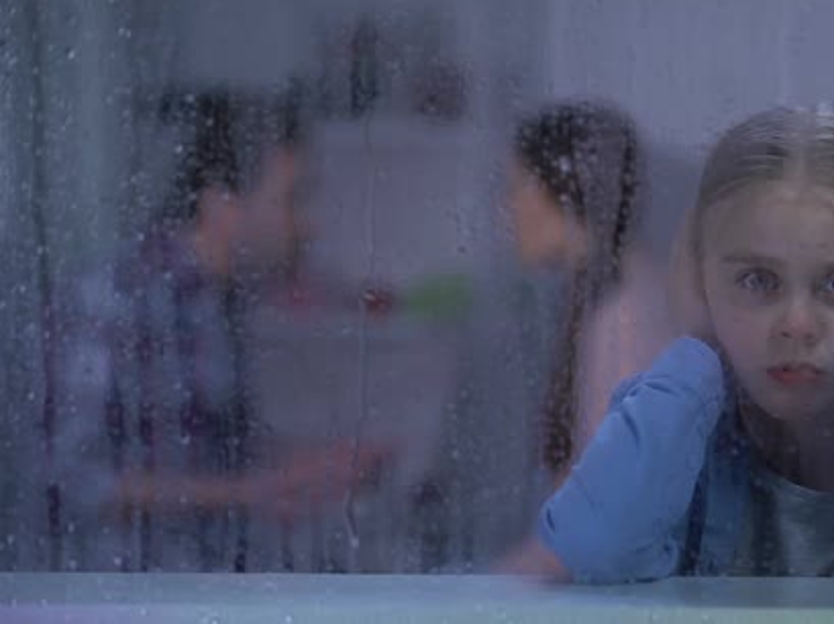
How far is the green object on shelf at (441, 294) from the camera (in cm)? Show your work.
Edge pixels: (400, 297), (473, 297)
True size ≈ 5.0 cm
Size in the image = 473 − 400 = 73 px
Focal length ≈ 6510 px
Depth = focal length × true size / size in the image = 6510 × 5.0 / 73 = 445.9 cm
